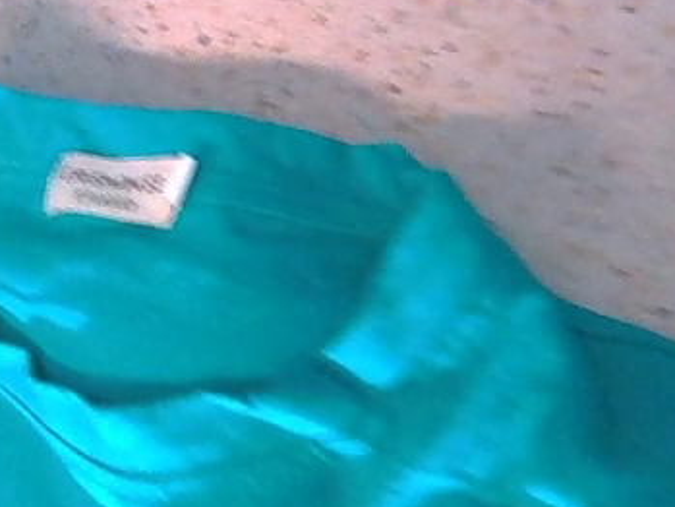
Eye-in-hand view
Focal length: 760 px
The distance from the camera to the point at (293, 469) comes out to 0.172 m.
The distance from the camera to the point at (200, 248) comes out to 0.192 m.
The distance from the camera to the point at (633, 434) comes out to 0.155 m.
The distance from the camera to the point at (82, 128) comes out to 0.212 m.
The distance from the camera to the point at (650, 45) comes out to 0.171 m.
